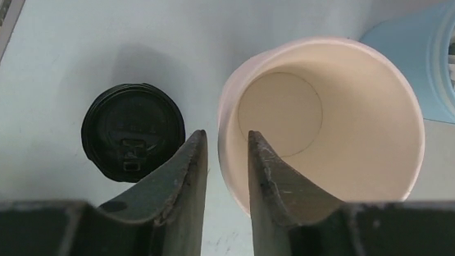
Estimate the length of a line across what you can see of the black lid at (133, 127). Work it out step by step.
Actual size: about 9.2 cm
Endpoints: (95, 165), (166, 95)
Size in the image = sqrt((166 - 95)^2 + (165 - 95)^2) = 100 px
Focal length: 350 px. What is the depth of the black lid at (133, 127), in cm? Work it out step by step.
Depth = focal length * actual size / size in the image = 350 * 9.2 / 100 = 32.2 cm
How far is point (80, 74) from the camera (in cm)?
36.8
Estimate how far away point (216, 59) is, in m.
0.38
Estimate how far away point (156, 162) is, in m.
0.34
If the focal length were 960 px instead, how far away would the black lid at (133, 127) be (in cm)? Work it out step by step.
Depth = focal length * actual size / size in the image = 960 * 9.2 / 100 = 88.3 cm
